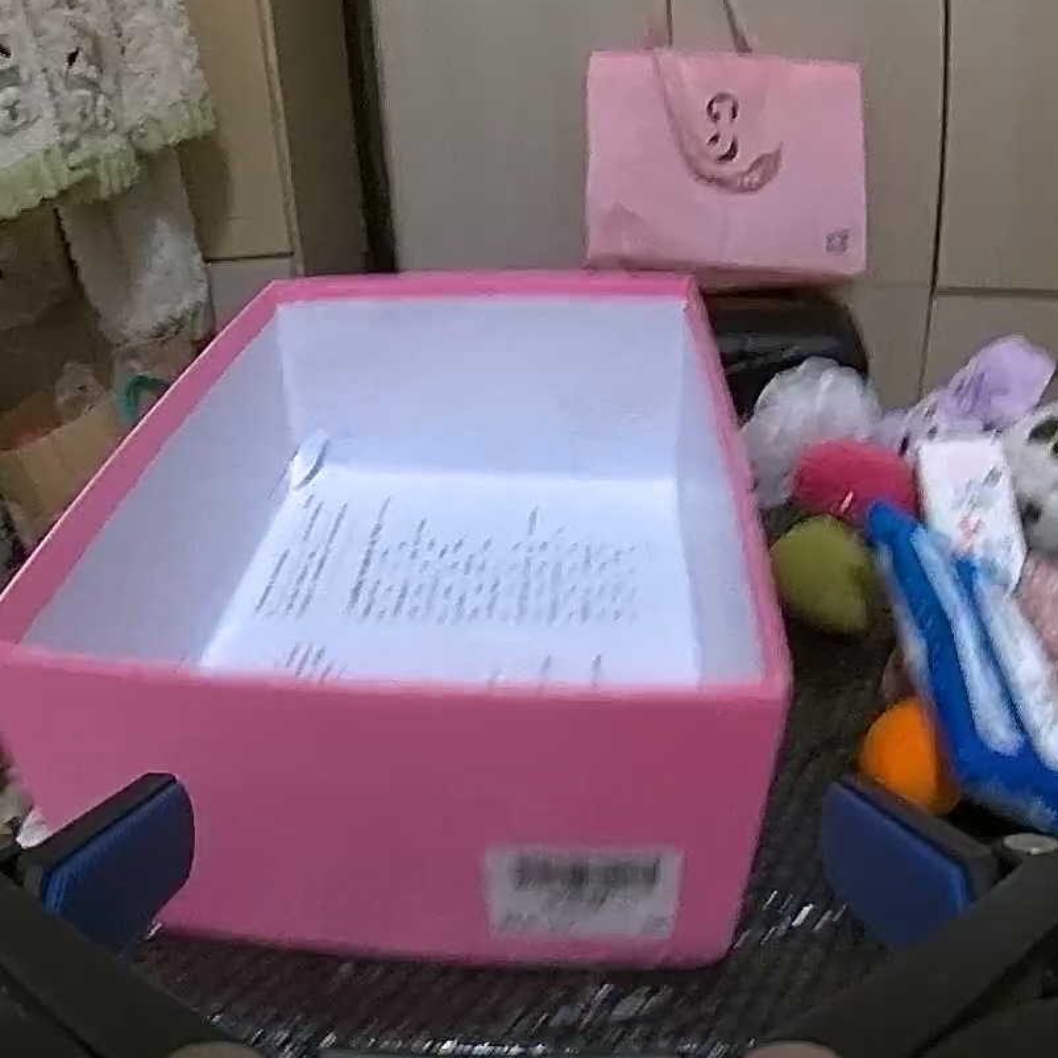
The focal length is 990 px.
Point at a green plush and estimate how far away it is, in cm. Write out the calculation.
Location: (829, 572)
Opposite edges: (810, 516), (840, 635)
Apparent span = √((840 − 810)² + (635 − 516)²) = 123 px
Real span ≈ 5.1 cm
Depth = focal length × real span ÷ apparent span = 990 × 5.1 ÷ 123 = 41.0 cm
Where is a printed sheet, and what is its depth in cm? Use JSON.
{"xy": [460, 585], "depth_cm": 43.0}
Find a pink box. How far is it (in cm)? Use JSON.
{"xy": [381, 796], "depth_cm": 23.2}
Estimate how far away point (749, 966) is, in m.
0.26
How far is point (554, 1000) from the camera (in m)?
0.26
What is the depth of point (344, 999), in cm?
25.9
